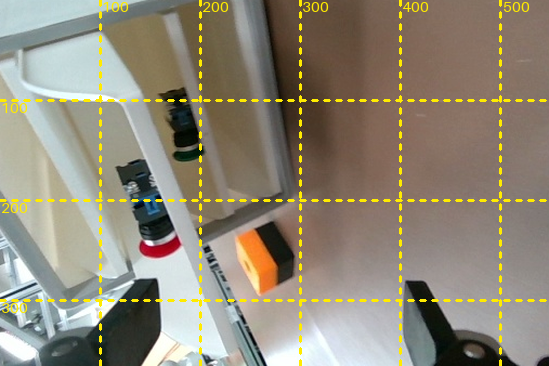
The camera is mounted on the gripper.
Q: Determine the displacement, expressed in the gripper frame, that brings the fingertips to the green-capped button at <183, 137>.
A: It's 13 centimetres to the left, 4 centimetres up and 31 centimetres forward.
